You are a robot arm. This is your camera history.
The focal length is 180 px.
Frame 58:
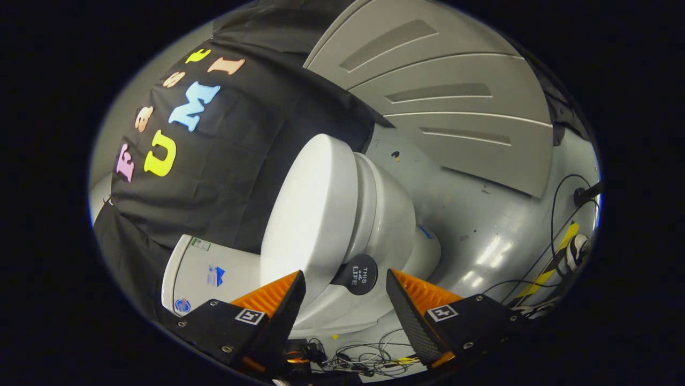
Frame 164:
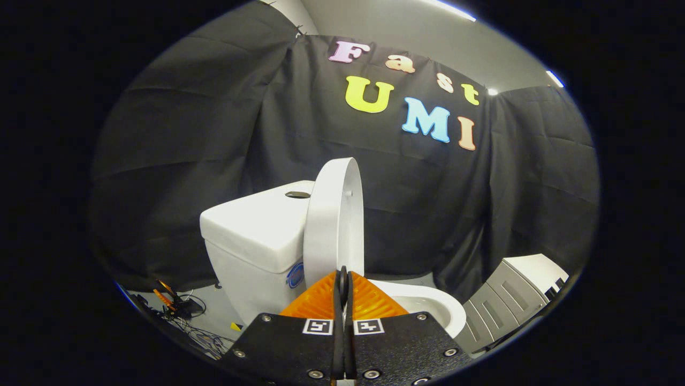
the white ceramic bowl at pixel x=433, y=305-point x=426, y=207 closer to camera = The white ceramic bowl at pixel x=433, y=305.
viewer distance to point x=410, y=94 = 97.4 cm.
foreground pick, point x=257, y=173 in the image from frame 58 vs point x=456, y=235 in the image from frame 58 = Point x=456, y=235 in the image from frame 58.
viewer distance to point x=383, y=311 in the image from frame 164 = 8.1 cm.
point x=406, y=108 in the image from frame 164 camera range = 97.6 cm.
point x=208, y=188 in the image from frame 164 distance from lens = 70.3 cm.
